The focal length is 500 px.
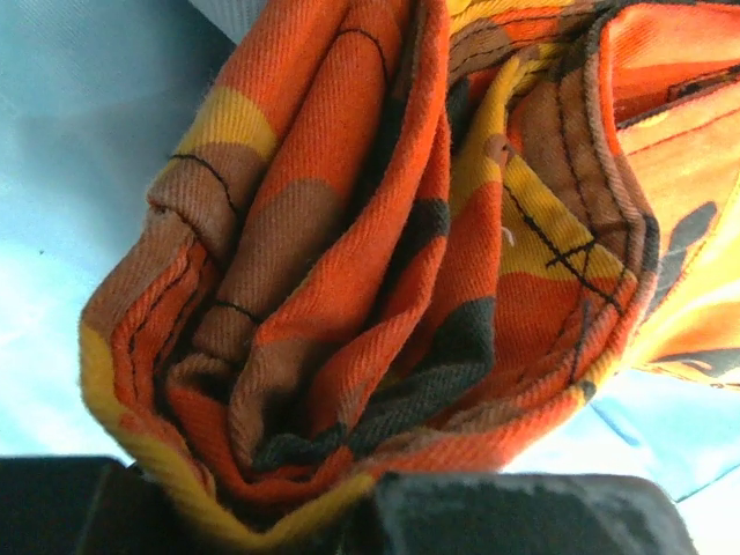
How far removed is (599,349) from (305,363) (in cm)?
5.4

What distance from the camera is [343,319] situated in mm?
85

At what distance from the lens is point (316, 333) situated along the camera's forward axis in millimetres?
83

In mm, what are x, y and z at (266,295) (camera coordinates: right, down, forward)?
(-17, 3, 82)

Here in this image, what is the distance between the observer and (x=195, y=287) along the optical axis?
0.083 meters

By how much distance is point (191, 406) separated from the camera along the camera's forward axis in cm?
7.6

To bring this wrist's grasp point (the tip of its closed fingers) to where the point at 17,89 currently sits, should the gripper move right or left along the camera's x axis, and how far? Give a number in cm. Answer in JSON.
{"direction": "left", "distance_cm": 6.1}

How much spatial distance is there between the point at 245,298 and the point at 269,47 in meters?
0.043

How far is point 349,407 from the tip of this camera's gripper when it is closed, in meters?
0.069

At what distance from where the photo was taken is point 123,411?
0.066m

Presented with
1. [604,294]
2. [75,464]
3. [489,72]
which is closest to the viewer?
[75,464]

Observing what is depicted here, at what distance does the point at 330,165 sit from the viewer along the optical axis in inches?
3.39

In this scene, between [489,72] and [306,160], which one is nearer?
[306,160]

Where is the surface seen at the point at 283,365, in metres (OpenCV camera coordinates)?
(-0.014, 0.014, 0.080)

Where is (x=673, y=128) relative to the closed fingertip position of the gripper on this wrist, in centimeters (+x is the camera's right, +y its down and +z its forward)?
(11.5, -7.2, 1.7)

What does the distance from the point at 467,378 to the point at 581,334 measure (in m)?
0.025

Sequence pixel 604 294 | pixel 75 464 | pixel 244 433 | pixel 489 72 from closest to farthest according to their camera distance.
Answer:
pixel 75 464 → pixel 244 433 → pixel 604 294 → pixel 489 72

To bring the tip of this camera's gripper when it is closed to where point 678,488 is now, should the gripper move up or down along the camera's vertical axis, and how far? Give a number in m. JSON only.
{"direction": "down", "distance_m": 0.117}

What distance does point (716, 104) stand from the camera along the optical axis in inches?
6.56

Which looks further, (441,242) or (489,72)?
(489,72)

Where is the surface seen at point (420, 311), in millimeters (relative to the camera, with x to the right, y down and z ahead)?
(8, 6, 86)

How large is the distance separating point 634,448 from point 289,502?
1.182ft

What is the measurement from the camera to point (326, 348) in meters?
0.085

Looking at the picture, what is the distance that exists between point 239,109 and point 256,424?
2.05 inches

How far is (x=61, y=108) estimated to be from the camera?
113 millimetres

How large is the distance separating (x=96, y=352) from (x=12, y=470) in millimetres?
44

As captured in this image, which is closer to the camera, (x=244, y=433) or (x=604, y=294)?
(x=244, y=433)
